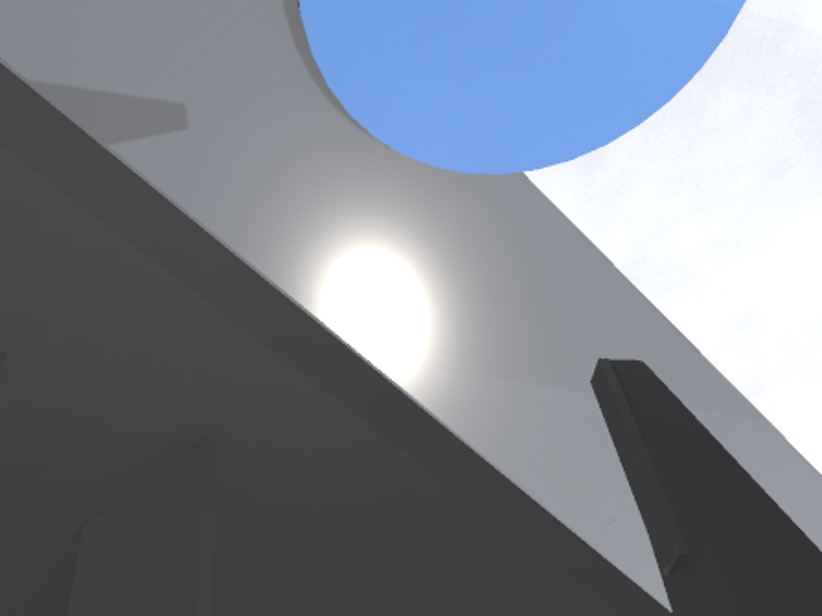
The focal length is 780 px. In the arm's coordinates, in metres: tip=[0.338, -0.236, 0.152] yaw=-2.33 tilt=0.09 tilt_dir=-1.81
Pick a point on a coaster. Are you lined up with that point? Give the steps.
Coaster: pixel (513, 46)
Spot straight below the gripper: (278, 128)
Offset right in the picture: about 0.054 m
Offset up in the picture: about 0.021 m
Picture right, in the arm's axes = (cos(yaw), sin(yaw)) = (cos(-2.33), sin(-2.33)) = (-0.688, -0.725)
Picture up, in the arm's axes = (-sin(yaw), cos(yaw)) = (0.725, -0.688)
Move = offset right * picture right + offset up * picture up = 0.054 * (-0.688, -0.725) + 0.021 * (0.725, -0.688) = (-0.022, -0.054) m
Target = tip + move = (0.338, -0.236) + (-0.022, -0.054) = (0.316, -0.290) m
Distance to move = sqrt((-0.022)^2 + (-0.054)^2) = 0.058 m
Lined up (within 0.02 m)? 0.058 >= 0.02, so no
